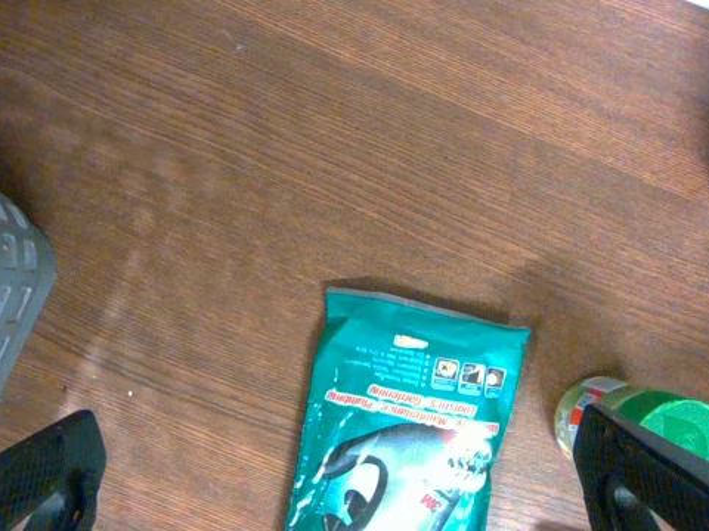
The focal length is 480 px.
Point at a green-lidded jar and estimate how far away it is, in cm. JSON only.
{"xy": [674, 415], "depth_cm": 25.6}
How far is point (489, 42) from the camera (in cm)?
36.0
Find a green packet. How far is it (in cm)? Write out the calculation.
Pixel: (418, 363)
Opposite edges: (308, 406), (500, 441)
Size in pixels = sqrt((500 - 308)^2 + (441 - 406)^2) = 195 px
True size ≈ 12.7 cm
Depth = focal length * true size / size in pixels = 480 * 12.7 / 195 = 31.3 cm
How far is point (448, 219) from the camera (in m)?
0.347
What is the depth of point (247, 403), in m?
0.328
